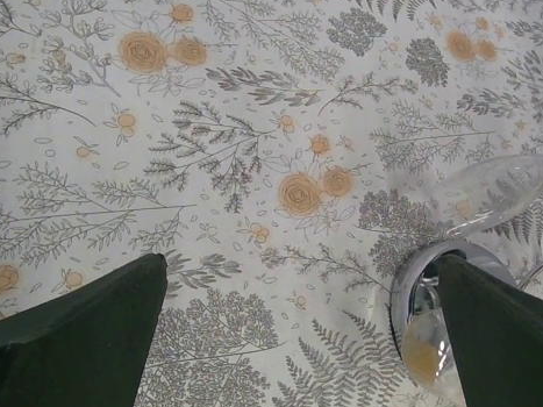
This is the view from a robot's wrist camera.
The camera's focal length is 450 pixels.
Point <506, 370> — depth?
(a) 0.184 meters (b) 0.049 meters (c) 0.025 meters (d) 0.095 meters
(d) 0.095 meters

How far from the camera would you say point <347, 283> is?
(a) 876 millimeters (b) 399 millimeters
(b) 399 millimeters

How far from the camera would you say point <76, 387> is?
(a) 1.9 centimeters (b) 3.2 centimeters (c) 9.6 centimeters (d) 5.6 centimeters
(c) 9.6 centimeters

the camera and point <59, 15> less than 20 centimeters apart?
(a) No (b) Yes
(a) No

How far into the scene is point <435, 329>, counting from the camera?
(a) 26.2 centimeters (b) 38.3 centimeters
(b) 38.3 centimeters

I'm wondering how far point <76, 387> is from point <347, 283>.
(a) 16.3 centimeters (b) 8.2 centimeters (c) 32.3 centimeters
(c) 32.3 centimeters

